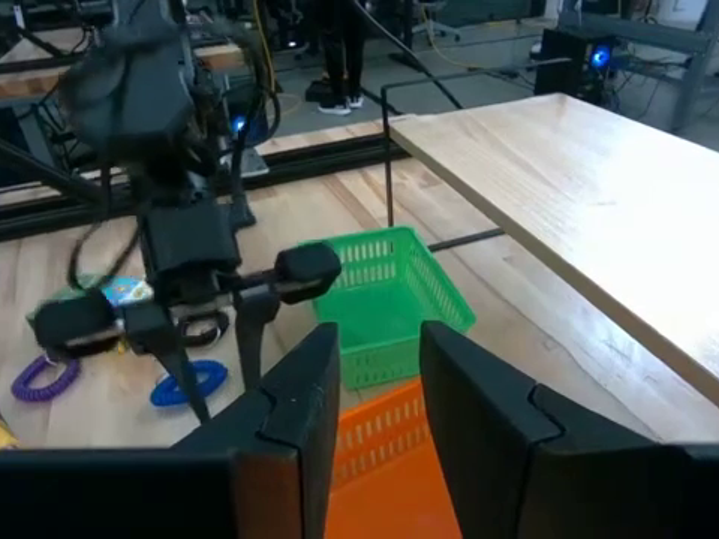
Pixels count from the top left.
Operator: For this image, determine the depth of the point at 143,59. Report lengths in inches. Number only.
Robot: 10.5
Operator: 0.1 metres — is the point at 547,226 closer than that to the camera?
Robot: nope
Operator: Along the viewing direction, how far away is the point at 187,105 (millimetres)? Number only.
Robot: 264
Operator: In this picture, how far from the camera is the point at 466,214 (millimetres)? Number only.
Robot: 604
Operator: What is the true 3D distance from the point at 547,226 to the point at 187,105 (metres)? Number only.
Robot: 0.218
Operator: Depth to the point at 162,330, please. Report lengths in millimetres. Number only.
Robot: 286
